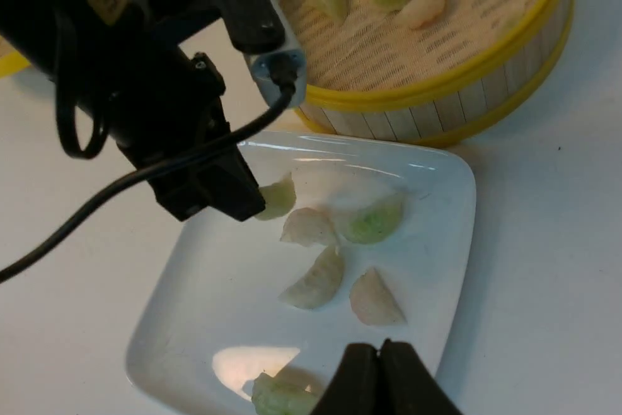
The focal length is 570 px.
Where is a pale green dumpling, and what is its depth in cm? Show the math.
Location: (278, 193)
Endpoints: (267, 185), (282, 215)
Span in pixels = √((282 − 267)² + (215 − 185)²) = 34 px
Physical span ≈ 2.5 cm
Depth = focal length × physical span / span in pixels = 570 × 2.5 / 34 = 41.9 cm
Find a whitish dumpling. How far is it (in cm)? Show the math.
Location: (312, 291)
Endpoints: (296, 306), (343, 258)
Span in pixels = √((343 − 296)² + (306 − 258)²) = 67 px
Physical span ≈ 5.0 cm
Depth = focal length × physical span / span in pixels = 570 × 5.0 / 67 = 42.5 cm
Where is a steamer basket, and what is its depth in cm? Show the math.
Location: (430, 112)
Endpoints: (306, 124), (560, 54)
Span in pixels = √((560 − 306)² + (124 − 54)²) = 263 px
Physical span ≈ 21.0 cm
Depth = focal length × physical span / span in pixels = 570 × 21.0 / 263 = 45.5 cm
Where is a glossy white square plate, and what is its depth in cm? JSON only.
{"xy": [219, 333], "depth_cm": 44.4}
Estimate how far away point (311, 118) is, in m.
0.475
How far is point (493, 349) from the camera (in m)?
0.376
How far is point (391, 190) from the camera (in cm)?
44.2
